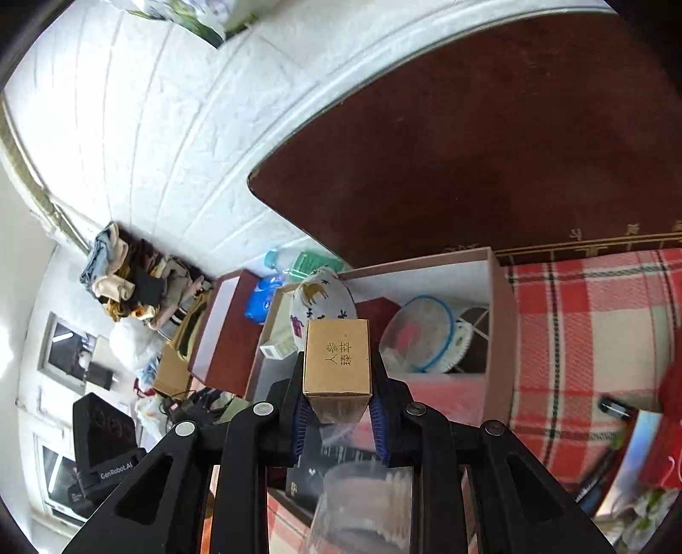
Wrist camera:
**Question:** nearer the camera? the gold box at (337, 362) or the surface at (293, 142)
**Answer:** The gold box at (337, 362)

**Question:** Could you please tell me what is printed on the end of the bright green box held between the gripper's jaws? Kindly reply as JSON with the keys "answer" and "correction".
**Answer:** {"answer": "Dark writing in Chinese characters", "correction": "The box held between the jaws is gold, not bright green"}

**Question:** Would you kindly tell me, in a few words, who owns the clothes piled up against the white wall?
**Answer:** Sorry, the photo can't show that.

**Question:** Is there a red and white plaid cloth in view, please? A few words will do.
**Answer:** Yes, there is.

